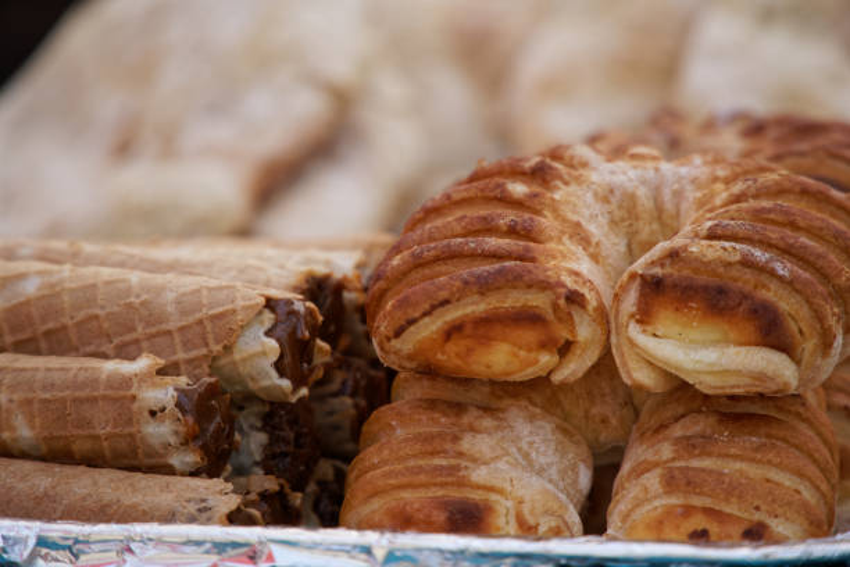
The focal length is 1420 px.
If I'm looking through this camera, how far away is the golden brown pastry at pixel x=575, y=250?
[a] 50 cm
[b] 33 cm
[c] 22 cm
[b] 33 cm

